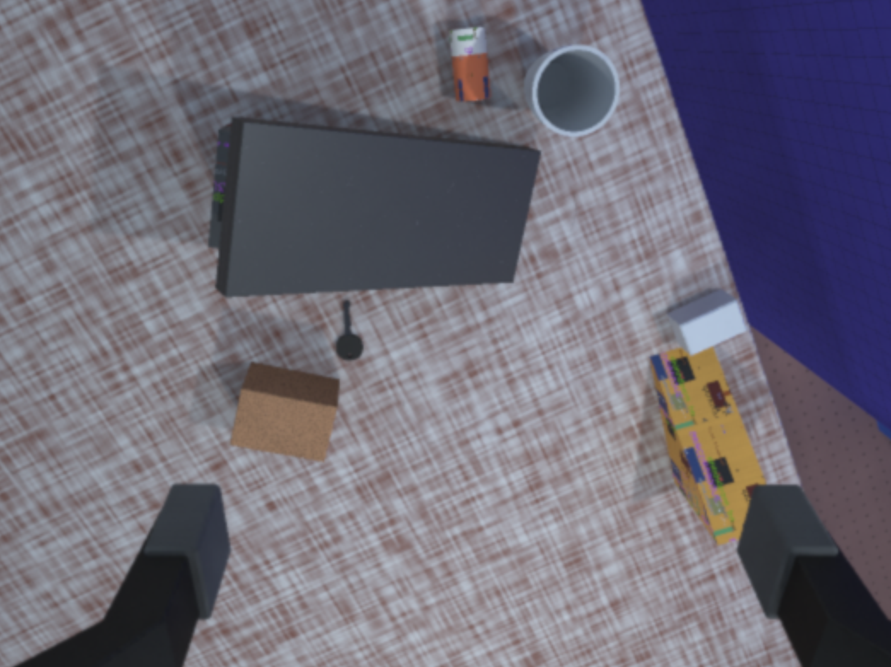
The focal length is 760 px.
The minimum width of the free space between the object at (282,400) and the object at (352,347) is 19 mm.
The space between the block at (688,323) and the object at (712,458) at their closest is 6 mm.
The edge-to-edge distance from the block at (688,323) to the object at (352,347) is 257 mm.
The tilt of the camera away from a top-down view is 22°.
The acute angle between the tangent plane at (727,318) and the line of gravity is 90°.
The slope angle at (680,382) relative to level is 35°.
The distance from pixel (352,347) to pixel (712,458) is 311 mm.
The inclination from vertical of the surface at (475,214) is 59°.
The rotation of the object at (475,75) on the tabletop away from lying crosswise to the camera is 84°.
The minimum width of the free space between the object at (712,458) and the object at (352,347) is 246 mm.
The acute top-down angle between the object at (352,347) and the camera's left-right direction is 90°.
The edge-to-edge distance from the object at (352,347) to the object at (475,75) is 179 mm.
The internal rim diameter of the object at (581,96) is 52 mm.
